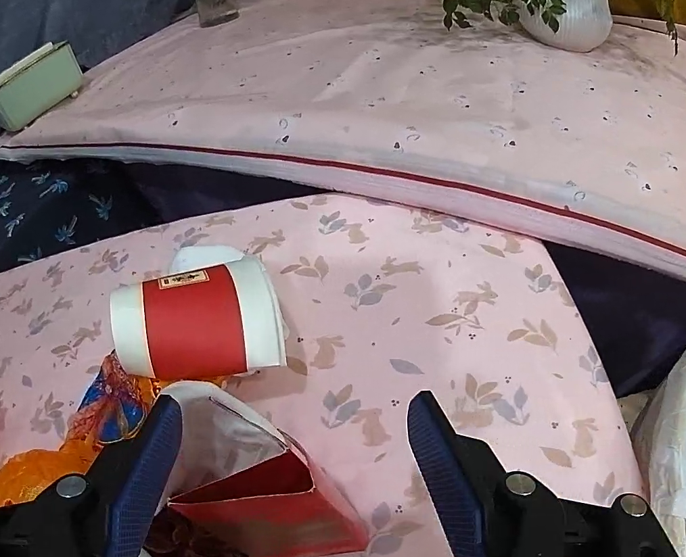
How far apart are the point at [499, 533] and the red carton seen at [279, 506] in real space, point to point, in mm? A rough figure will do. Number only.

78

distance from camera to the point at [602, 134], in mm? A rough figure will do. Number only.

329

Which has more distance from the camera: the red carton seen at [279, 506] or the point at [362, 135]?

point at [362, 135]

